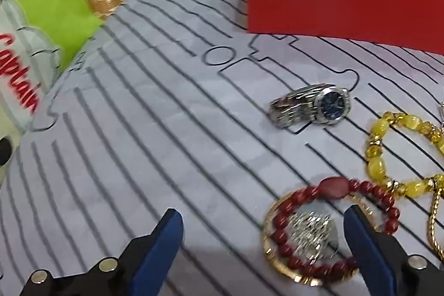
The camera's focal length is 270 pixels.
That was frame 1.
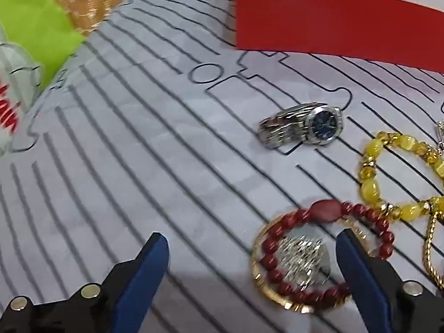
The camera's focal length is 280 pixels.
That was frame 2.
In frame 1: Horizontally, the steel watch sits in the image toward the right.
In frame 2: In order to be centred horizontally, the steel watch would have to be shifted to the left.
